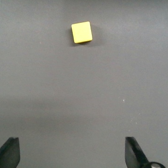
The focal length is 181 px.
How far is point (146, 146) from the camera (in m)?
0.580
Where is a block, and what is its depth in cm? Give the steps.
Position in the image: (81, 32)
Opposite edges: (80, 22), (83, 43)
Apparent size = √((83 - 80)² + (43 - 22)²) = 21 px
Actual size ≈ 5.6 cm
Distance = focal length × actual size / apparent size = 181 × 5.6 / 21 = 48.3 cm
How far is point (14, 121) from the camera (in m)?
0.590
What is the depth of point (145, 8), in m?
0.515
